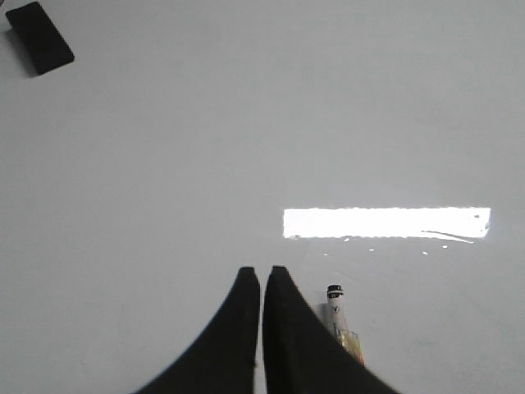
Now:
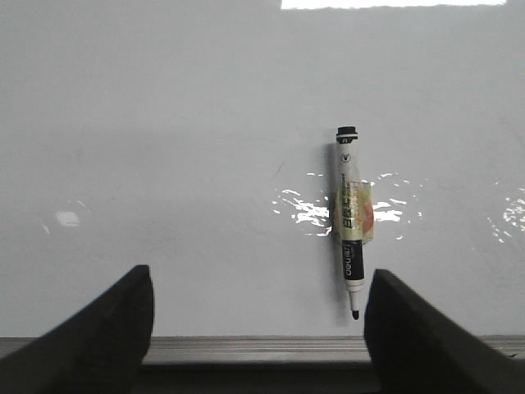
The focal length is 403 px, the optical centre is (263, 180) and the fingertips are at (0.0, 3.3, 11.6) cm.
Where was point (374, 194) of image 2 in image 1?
[362, 345]
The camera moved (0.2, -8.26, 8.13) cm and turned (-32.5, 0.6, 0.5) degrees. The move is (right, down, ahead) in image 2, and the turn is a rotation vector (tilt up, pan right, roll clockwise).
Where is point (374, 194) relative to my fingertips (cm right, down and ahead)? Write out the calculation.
Match in image 1: (362, 345)
Lens distortion: small
Corrected for the turn = (362, 345) rotated by (32.5, -0.6, -0.5) degrees = (352, 106)
Parallax in y = 106 − 194 = -88 px
Pixels from centre = 106 − 180 = -74 px
Depth = (focal length × move down − pixels from centre × move ahead) ÷ parallax = (403 × (-8.26) − (-74) × 8.13) ÷ (-88) = (-3328.78 − (-601.62)) ÷ (-88) = -2727.16 ÷ (-88) = 31.0 cm
Right of the camera = (x − centre x) × depth ÷ focal length = (374 − 263) × 31.0 ÷ 403 = 8.5 cm
Down from the camera = (y − centre y) × depth ÷ focal length = (194 − 180) × 31.0 ÷ 403 = 1.1 cm
From the fingertips = (right, down, depth) − fingertips = (8.5, 1.1, 31.0) − (0.0, 3.3, 11.6) = (8.5, -2.2, 19.4) cm
If I closed now, would that point be between the fingertips? no
